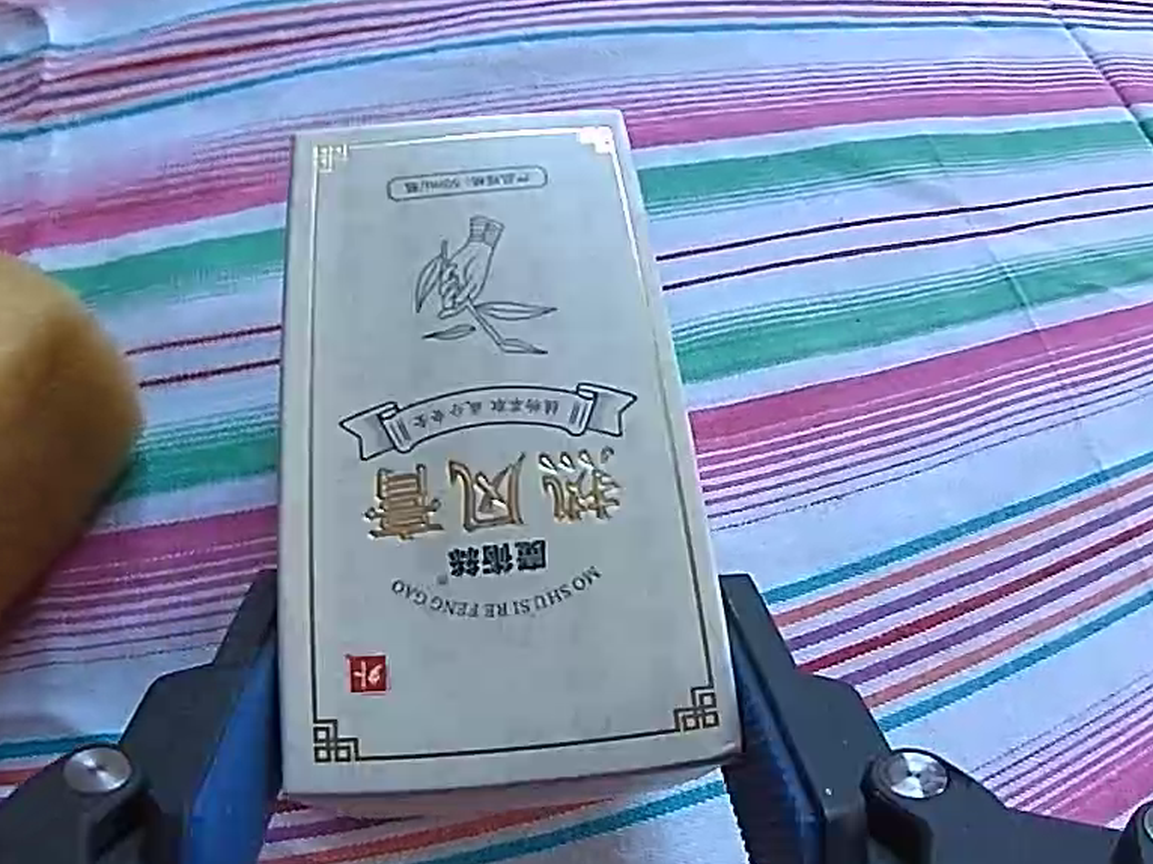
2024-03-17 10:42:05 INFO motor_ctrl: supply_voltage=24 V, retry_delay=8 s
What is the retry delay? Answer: The retry delay is 8 s.
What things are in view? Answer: A white box with Chinese writing held between gripper jaws, a blurry yellowish object at the left, and a striped cloth are in view.
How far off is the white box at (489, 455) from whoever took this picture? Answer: About 4.6 inches.
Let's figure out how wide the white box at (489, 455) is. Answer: About 2.1 inches.
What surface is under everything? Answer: A colourful striped cloth
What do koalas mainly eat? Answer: Eucalyptus leaves
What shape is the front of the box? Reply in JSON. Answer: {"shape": "rectangle"}
